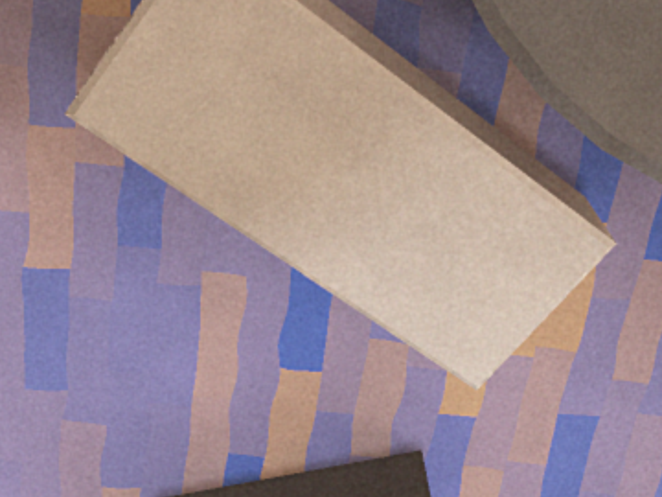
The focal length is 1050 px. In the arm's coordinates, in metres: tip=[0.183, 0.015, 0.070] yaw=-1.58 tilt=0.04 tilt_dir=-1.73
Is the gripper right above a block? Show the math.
Block: pixel (339, 155)
Where the gripper would land: (323, 183)
Error right in the picture ≈ 0.003 m
Error up in the picture ≈ 0.005 m
Picture right, in the arm's axes = (cos(yaw), sin(yaw)) = (cos(-1.58), sin(-1.58)) = (-0.009, -1.000)
Picture up, in the arm's axes = (-sin(yaw), cos(yaw)) = (1.000, -0.009)
Move = error right × picture right + error up × picture up = 0.003 × (-0.009, -1.000) + 0.005 × (1.000, -0.009) = (0.005, -0.003) m
New position = tip + move = (0.183, 0.015) + (0.005, -0.003) = (0.188, 0.012) m
Distance to move = √(0.005² + (-0.003)²) = 0.006 m
Lined up (within 0.02 m)? 0.006 < 0.02, so yes
